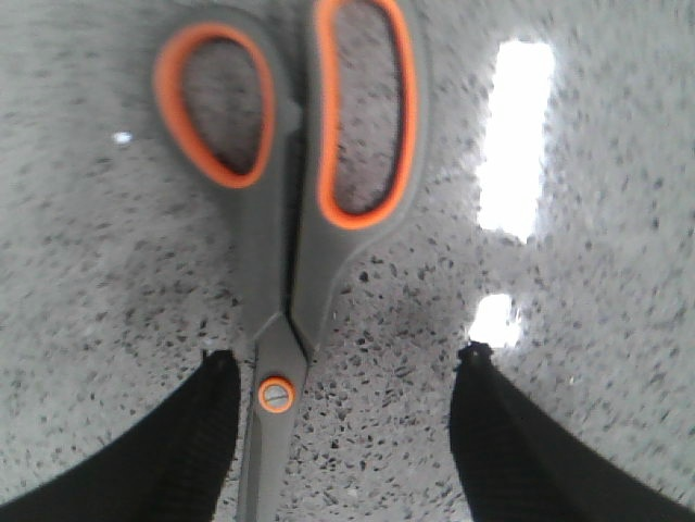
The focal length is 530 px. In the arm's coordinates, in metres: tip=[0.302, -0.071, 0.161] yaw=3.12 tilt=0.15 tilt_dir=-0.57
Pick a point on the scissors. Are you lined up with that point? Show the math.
Scissors: at (293, 271)
Spot straight below the gripper: (365, 305)
Offset right in the picture ≈ -0.020 m
Offset up in the picture ≈ 0.013 m
Picture right, in the arm's axes = (cos(yaw), sin(yaw)) = (cos(3.12), sin(3.12)) = (-1.000, 0.022)
Picture up, in the arm's axes = (-sin(yaw), cos(yaw)) = (-0.022, -1.000)
Move = offset right × picture right + offset up × picture up = -0.020 × (-1.000, 0.022) + 0.013 × (-0.022, -1.000) = (0.020, -0.013) m
New position = tip + move = (0.302, -0.071) + (0.020, -0.013) = (0.322, -0.084) m
Length of the move = √(0.020² + (-0.013)²) = 0.024 m
Lined up (within 0.02 m)? 0.024 ≥ 0.02, so no
